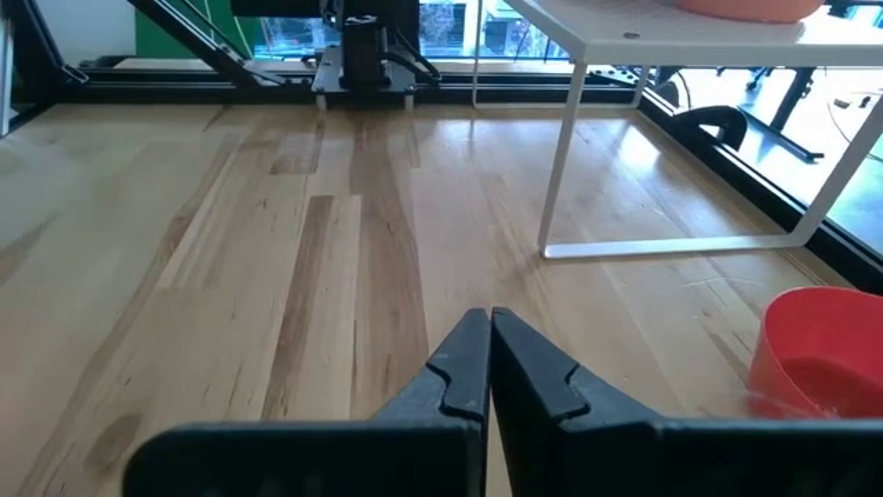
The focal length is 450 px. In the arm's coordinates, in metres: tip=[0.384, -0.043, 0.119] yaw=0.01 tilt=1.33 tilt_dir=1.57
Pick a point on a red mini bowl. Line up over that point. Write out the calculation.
Red mini bowl: pixel (817, 366)
Going straight down, the gripper lands: below the picture
Offset right in the picture ≈ 0.207 m
Offset up in the picture ≈ 0.097 m
Picture right, in the arm's axes = (cos(yaw), sin(yaw)) = (cos(0.01), sin(0.01)) = (1.000, 0.010)
Picture up, in the arm's axes = (-sin(yaw), cos(yaw)) = (-0.010, 1.000)
Move = offset right × picture right + offset up × picture up = 0.207 × (1.000, 0.010) + 0.097 × (-0.010, 1.000) = (0.206, 0.099) m
Target = tip + move = (0.384, -0.043) + (0.206, 0.099) = (0.590, 0.056) m
Length of the move = √(0.206² + 0.099²) = 0.229 m
Lined up to begin with (within 0.02 m)? 0.229 ≥ 0.02, so no
